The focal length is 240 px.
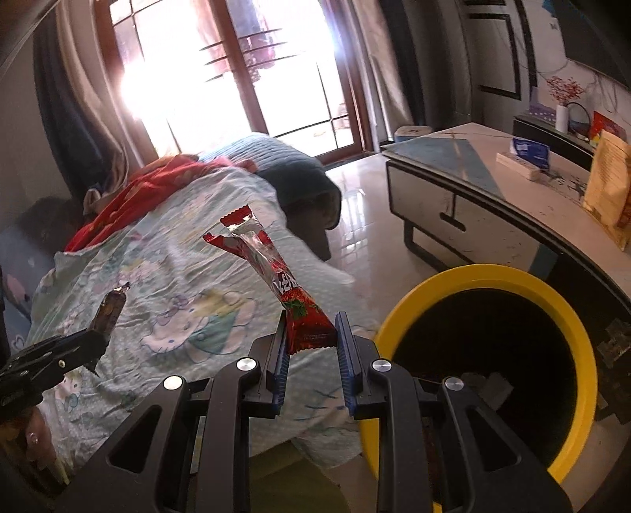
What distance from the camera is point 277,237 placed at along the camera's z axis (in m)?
0.274

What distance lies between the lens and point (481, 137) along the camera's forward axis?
74.0cm

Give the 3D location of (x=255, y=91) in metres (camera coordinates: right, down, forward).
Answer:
(-0.414, -1.193, 1.383)

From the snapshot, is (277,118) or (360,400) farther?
(277,118)

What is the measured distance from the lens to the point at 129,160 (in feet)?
3.693

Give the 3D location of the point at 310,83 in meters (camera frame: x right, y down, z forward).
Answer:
(-0.024, -1.348, 1.500)

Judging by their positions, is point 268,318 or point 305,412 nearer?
point 305,412

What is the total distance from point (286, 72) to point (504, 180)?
163.5 centimetres

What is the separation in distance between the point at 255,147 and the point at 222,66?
92.3cm

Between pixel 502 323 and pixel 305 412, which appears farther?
pixel 502 323

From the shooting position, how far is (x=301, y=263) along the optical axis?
0.780ft

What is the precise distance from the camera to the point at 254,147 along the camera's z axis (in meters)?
0.989

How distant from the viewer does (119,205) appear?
1.870 ft

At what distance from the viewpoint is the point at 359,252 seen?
3.559 feet

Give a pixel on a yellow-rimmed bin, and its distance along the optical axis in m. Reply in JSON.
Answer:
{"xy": [489, 276], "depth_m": 0.218}

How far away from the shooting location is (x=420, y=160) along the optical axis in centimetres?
66.3

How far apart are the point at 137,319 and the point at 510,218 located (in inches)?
29.09

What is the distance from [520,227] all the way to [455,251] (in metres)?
0.292
